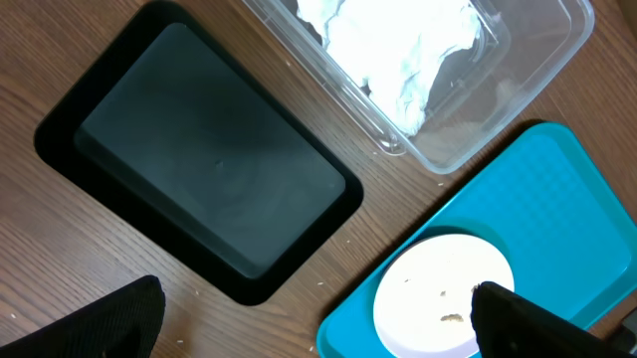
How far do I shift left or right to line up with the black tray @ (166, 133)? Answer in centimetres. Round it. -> That's 16 centimetres left.
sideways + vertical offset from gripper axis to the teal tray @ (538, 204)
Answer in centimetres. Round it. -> It's 28 centimetres right and 14 centimetres down in the gripper's frame.
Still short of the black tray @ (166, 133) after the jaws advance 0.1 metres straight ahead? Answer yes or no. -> Yes
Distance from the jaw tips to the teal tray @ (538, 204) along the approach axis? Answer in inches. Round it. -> 11 inches from the fingertips.
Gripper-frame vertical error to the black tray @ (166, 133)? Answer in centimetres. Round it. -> Go 3 centimetres down.
